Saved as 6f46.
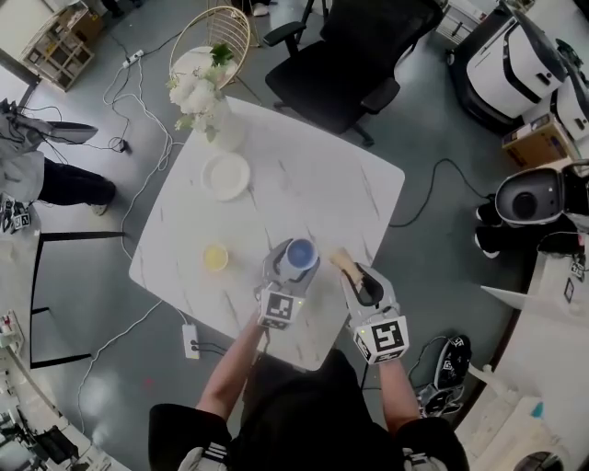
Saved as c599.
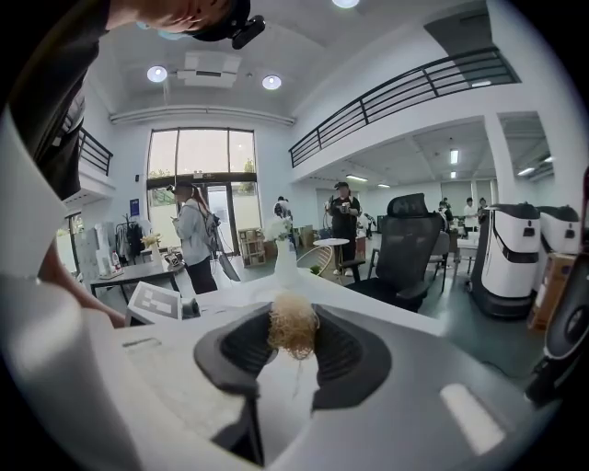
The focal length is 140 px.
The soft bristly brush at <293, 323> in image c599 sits 0.08m from the camera.
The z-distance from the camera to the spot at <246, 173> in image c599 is 4.16m.
